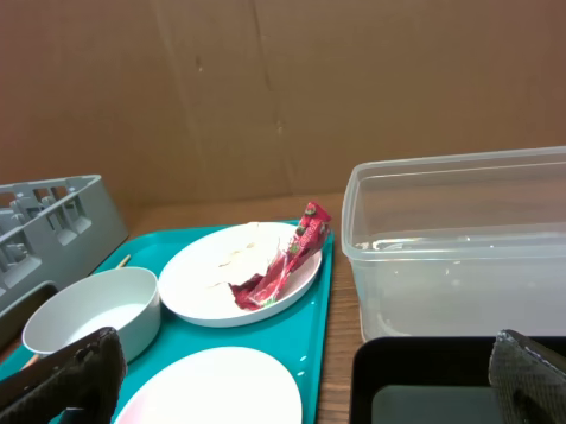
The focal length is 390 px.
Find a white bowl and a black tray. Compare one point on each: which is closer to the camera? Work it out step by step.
White bowl: pixel (109, 299), depth: about 41.8 cm
Black tray: pixel (420, 375), depth: about 28.5 cm
Compare the depths: 28.5 < 41.8
Answer: black tray
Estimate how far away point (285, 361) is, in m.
0.329
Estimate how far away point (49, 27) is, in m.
0.585
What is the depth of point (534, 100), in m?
0.536
